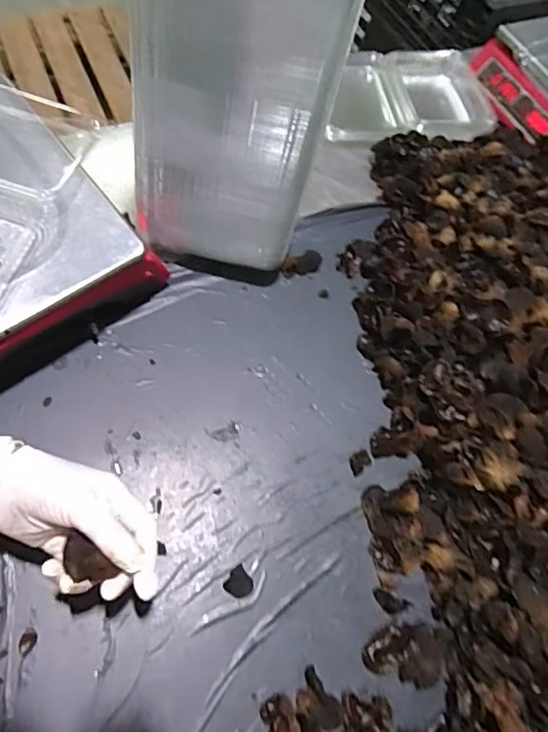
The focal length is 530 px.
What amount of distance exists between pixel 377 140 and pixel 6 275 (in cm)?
51.6

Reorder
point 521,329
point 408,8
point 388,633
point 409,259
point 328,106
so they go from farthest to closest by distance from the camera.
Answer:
point 408,8 > point 409,259 > point 521,329 > point 388,633 > point 328,106

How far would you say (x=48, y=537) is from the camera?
1.365ft

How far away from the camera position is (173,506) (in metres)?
0.526

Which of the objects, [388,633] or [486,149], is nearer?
[388,633]

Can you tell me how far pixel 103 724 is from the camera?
460 mm

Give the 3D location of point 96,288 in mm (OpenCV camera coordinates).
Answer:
(-168, -75, 492)

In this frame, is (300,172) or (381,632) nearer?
(300,172)

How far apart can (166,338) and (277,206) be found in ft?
0.623

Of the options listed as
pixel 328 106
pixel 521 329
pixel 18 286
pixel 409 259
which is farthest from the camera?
pixel 409 259

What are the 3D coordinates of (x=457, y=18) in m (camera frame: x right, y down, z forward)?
(0.341, -0.646, 0.909)

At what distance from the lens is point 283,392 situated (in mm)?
593

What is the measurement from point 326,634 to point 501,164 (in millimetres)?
604

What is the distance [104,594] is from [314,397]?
28.3 centimetres

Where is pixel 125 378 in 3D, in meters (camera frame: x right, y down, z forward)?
(-0.157, 0.009, 0.563)

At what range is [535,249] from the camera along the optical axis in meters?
0.615

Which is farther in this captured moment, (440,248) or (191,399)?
(440,248)

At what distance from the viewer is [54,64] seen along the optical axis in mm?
1673

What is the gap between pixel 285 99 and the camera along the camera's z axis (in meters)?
0.402

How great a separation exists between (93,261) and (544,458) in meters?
0.448

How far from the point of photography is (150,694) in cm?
47.3

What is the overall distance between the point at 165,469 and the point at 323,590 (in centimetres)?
18.2

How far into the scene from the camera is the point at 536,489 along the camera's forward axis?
1.705ft
